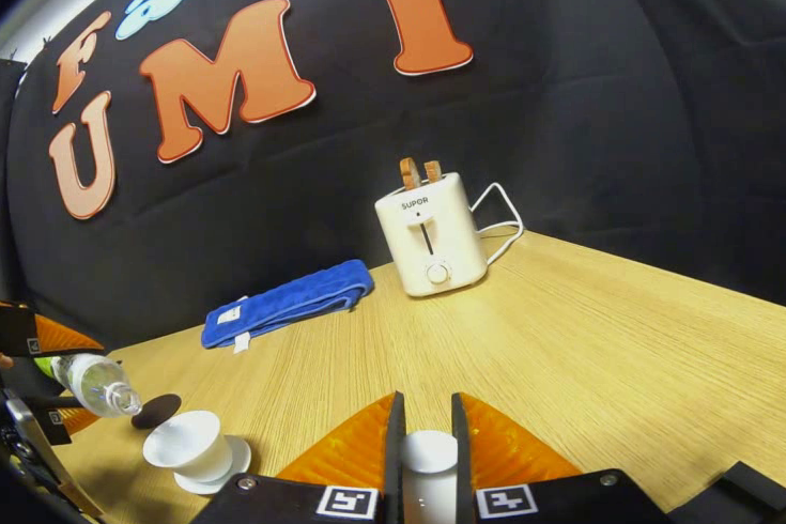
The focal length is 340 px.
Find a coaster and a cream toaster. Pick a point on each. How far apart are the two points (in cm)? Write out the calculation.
Coaster: at (155, 409), depth ≈ 29.7 cm
Cream toaster: at (432, 233), depth ≈ 44.3 cm
Difference in the image plane ≈ 45.1 cm
Depth difference = 44.3 - 29.7 = 14.6 cm
Distance = sqrt(difference in the image plane^2 + depth difference^2) = sqrt(45.1^2 + 14.6^2) = 47.4 cm
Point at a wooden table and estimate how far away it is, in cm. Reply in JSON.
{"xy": [592, 356], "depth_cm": 22.1}
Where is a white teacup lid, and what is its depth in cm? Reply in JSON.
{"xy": [430, 479], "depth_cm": 8.1}
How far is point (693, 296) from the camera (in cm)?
23.2
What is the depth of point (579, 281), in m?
0.355
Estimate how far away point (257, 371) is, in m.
0.376
